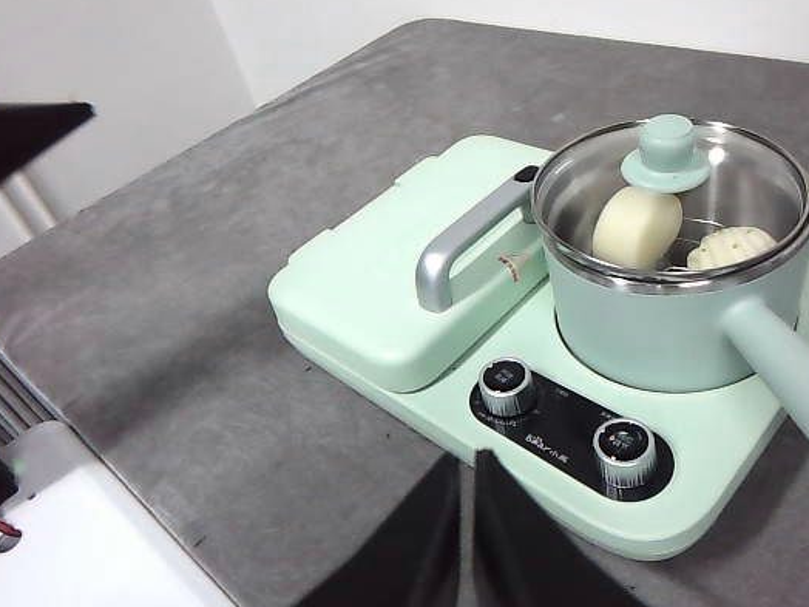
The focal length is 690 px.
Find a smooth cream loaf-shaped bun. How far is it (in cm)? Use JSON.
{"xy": [638, 226], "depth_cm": 43.3}
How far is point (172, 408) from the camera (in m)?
0.572
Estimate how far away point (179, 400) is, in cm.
57.7
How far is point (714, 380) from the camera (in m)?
0.405
